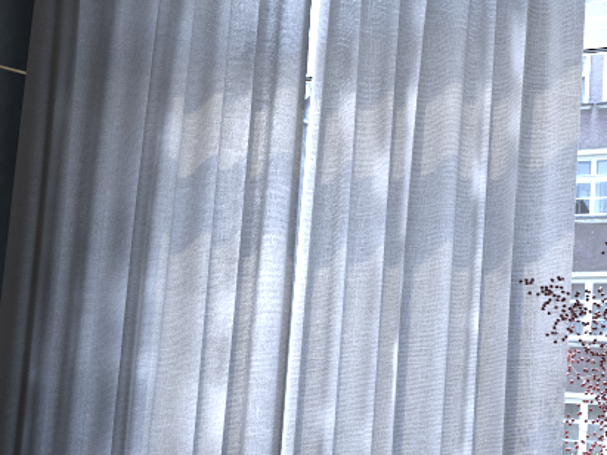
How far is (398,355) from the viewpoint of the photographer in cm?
275

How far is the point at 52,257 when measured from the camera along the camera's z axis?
3.49 meters

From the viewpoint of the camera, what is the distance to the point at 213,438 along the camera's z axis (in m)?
3.07

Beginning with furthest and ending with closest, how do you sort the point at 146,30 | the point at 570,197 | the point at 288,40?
the point at 146,30
the point at 288,40
the point at 570,197

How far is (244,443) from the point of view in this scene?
3.02 metres

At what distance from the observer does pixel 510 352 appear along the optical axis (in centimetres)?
260

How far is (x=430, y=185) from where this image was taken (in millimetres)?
2782

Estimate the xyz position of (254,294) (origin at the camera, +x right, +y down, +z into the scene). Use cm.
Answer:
(-11, 16, 305)

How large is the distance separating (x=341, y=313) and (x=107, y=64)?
1.04 metres

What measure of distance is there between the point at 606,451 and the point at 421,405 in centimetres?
48

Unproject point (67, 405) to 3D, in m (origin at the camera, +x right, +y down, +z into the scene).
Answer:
(-0.60, 0.45, 3.35)

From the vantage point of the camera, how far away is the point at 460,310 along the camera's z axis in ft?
8.76

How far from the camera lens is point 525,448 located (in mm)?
2556

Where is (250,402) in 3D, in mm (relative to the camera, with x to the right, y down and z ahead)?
(-123, 406, 3037)

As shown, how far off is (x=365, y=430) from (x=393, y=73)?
793 mm

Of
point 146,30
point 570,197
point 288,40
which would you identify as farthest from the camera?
point 146,30

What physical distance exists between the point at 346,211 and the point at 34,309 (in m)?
0.98

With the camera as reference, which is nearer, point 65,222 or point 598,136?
point 598,136

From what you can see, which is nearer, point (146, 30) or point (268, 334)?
point (268, 334)

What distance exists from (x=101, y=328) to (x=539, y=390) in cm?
121

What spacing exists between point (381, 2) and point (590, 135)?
1.91ft

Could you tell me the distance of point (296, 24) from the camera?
3145mm

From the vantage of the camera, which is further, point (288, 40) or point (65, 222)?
point (65, 222)
